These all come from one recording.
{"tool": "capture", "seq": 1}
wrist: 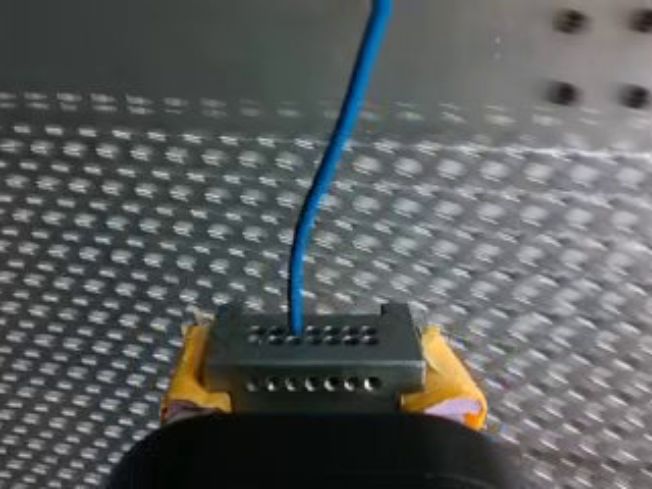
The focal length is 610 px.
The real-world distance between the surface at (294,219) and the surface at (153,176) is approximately 3.2 in.
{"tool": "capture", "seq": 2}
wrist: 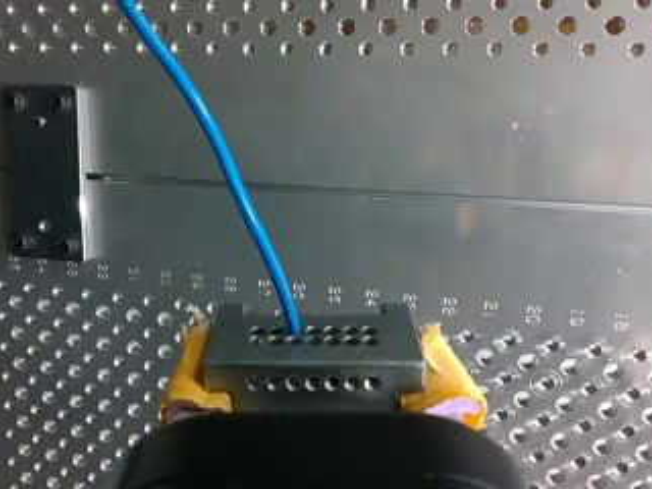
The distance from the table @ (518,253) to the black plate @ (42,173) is 10.5 in.
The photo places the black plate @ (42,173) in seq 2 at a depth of 13.8 in.
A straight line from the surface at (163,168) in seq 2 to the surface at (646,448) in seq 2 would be 11.3 in long.
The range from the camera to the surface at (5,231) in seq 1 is 14.1 in.
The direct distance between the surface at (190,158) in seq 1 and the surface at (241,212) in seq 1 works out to 1.5 in.
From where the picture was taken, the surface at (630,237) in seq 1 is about 11.5 in away.
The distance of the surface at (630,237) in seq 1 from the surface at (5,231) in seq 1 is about 13.3 in.
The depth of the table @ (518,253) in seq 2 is 12.0 in.
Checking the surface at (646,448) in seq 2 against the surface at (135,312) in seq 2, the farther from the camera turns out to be the surface at (135,312) in seq 2.
